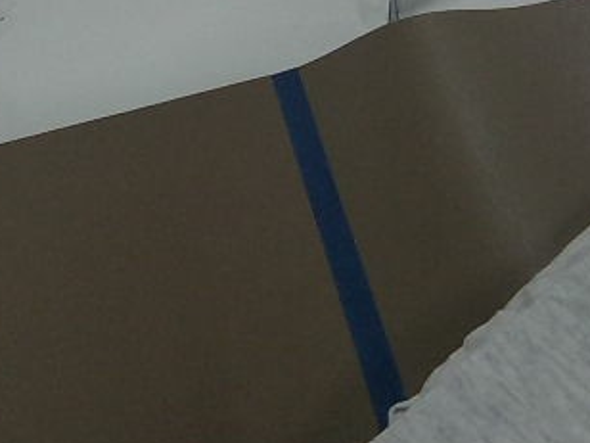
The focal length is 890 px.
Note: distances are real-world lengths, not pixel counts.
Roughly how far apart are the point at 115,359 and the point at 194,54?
23.3cm

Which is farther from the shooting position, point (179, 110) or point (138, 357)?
point (179, 110)

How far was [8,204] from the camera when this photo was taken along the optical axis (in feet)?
1.02

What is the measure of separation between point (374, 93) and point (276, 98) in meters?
0.04

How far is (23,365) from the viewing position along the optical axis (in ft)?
0.93

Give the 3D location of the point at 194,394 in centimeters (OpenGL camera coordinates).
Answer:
(-3.1, -5.2, -27.3)

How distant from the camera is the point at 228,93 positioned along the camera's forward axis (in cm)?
32.6

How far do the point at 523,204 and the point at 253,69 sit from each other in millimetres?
208

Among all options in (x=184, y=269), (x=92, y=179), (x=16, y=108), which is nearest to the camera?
(x=184, y=269)

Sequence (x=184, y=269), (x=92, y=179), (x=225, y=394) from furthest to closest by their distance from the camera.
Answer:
1. (x=92, y=179)
2. (x=184, y=269)
3. (x=225, y=394)

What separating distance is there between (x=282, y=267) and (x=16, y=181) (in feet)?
0.34

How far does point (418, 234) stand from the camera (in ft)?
0.95

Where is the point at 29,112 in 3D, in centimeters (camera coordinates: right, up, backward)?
(-14.0, 5.8, -46.3)

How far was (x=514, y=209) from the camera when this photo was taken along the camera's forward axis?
292mm

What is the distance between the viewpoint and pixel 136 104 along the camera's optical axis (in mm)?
459

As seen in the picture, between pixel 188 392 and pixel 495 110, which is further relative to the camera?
pixel 495 110

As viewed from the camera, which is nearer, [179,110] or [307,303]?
[307,303]

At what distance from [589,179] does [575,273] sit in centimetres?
5.2

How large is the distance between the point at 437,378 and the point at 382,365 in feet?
0.09

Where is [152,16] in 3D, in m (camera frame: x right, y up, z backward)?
(-0.080, 0.114, -0.488)

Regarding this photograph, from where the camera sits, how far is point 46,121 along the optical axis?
459 mm

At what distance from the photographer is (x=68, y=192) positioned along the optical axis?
311 mm

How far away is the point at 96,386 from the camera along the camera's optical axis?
0.28m
